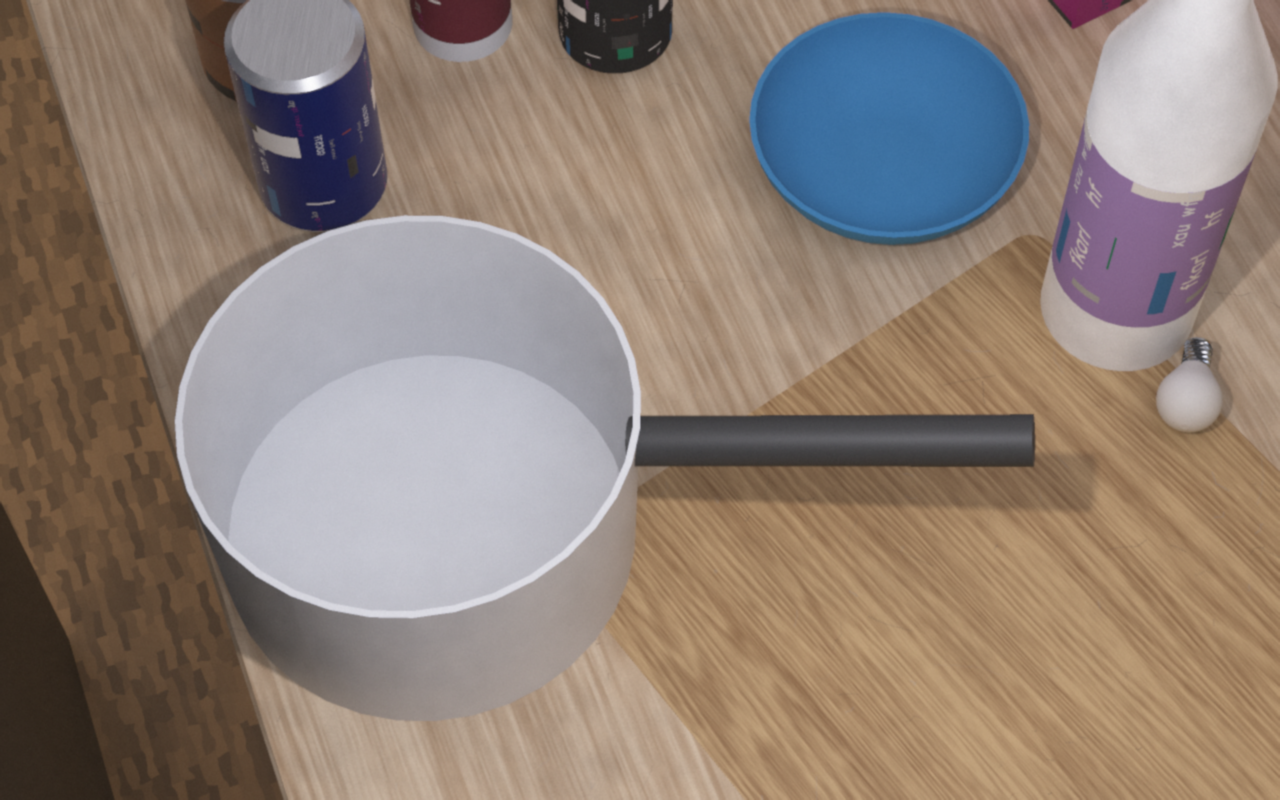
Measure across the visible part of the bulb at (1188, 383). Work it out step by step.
Physical size ≈ 2.7 cm
Edge pixels: (1171, 373), (1221, 402)
Apparent size = sqrt((1221 - 1171)^2 + (402 - 373)^2) = 58 px
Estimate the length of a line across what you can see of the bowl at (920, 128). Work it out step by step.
Physical size ≈ 13.9 cm
Edge pixels: (750, 128), (1028, 128)
Apparent size = 1028 - 750 = 278 px
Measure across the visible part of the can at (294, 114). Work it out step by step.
Physical size ≈ 6.4 cm
Edge pixels: (242, 123), (375, 101)
Apparent size = sqrt((375 - 242)^2 + (123 - 101)^2) = 135 px
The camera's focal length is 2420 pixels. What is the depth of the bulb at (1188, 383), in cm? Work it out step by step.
Depth = focal length * physical size / apparent size = 2420 * 2.7 / 58 = 112.7 cm
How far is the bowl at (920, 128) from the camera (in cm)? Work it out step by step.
Depth = focal length * physical size / apparent size = 2420 * 13.9 / 278 = 121.0 cm
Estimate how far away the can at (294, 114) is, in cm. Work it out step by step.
Depth = focal length * physical size / apparent size = 2420 * 6.4 / 135 = 114.7 cm
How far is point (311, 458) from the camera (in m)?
1.156
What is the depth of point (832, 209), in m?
1.225
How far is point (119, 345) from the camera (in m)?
2.194
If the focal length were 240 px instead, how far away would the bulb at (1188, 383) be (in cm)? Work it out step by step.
Depth = focal length * physical size / apparent size = 240 * 2.7 / 58 = 11.2 cm
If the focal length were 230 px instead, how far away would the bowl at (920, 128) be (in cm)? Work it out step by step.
Depth = focal length * physical size / apparent size = 230 * 13.9 / 278 = 11.5 cm
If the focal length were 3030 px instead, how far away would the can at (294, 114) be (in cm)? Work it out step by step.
Depth = focal length * physical size / apparent size = 3030 * 6.4 / 135 = 143.6 cm
